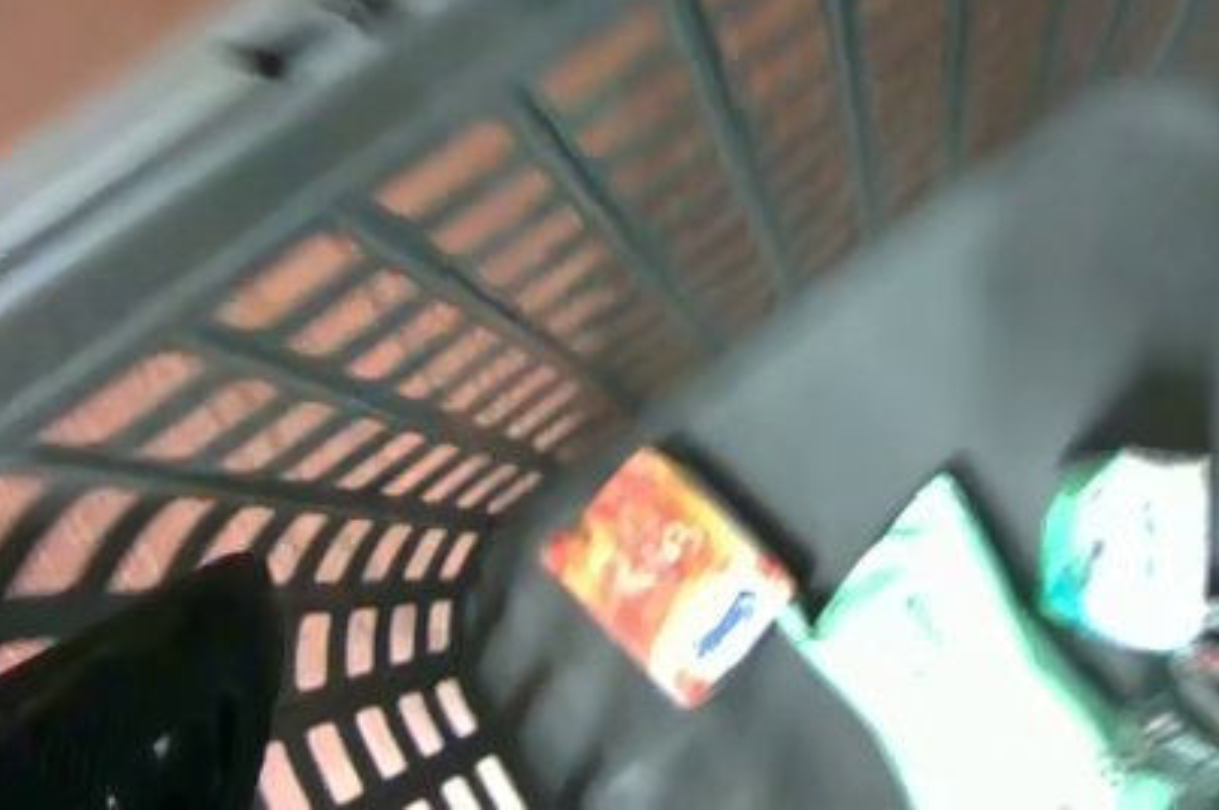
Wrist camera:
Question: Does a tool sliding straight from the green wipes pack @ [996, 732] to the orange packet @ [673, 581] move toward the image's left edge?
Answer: yes

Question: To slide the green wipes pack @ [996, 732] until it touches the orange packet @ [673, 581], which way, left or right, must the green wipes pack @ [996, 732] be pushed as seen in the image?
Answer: left

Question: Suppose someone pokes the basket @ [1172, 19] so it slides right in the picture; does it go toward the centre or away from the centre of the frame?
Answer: away from the centre

